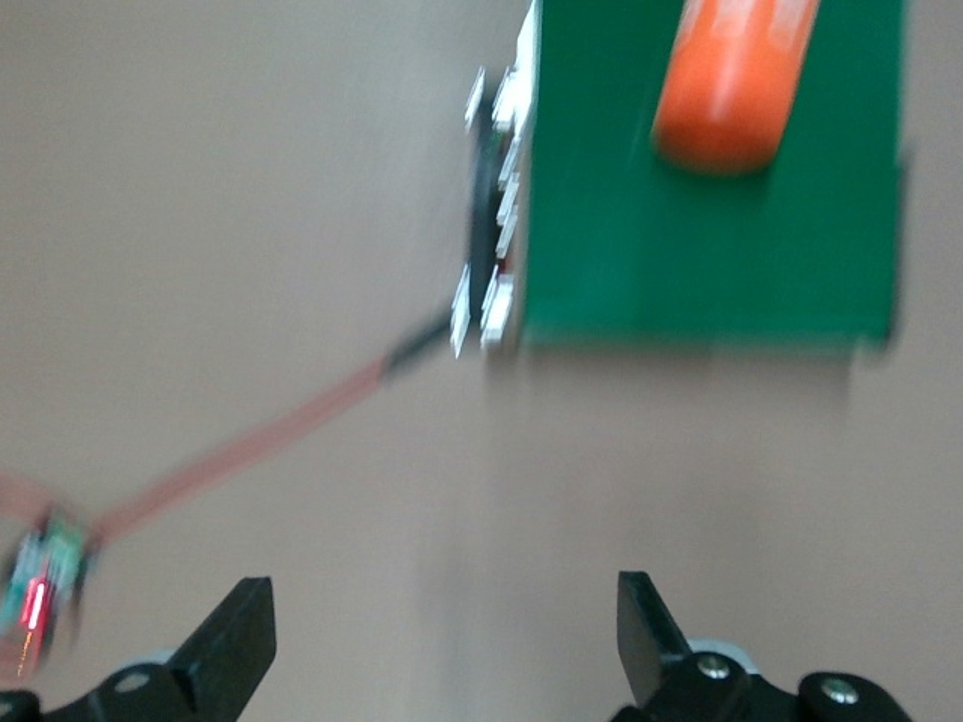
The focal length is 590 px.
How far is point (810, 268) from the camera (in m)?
0.234
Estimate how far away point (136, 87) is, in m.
0.321
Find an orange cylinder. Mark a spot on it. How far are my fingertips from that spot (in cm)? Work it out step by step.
Where the fingertips would meet: pixel (449, 588), depth ≈ 16.4 cm
Orange cylinder: pixel (730, 86), depth ≈ 20.4 cm
Forward = object depth - fingertip depth = 20.4 - 16.4 = 4.0 cm
Right of the fingertips ≈ 9.7 cm
Down from the fingertips ≈ -16.2 cm
Total distance = √(forward² + right² + down²) = √(4.0² + 9.7² + (-16.2)²) = 19.3 cm
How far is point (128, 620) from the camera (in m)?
0.322
